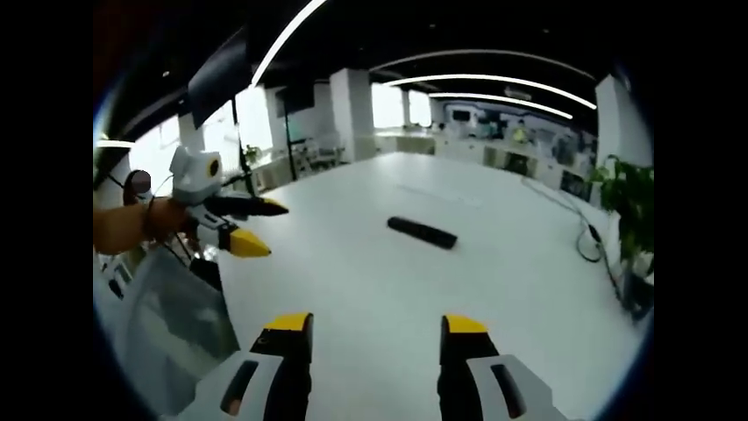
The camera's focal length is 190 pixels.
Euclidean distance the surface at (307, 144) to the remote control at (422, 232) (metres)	2.23
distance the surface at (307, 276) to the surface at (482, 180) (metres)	0.72
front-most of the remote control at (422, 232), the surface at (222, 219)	surface at (222, 219)
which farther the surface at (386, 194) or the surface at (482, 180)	surface at (482, 180)
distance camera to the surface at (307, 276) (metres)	0.29
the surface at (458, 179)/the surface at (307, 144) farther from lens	surface at (307, 144)
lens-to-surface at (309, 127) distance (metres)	3.33
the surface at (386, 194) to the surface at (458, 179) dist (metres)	0.33
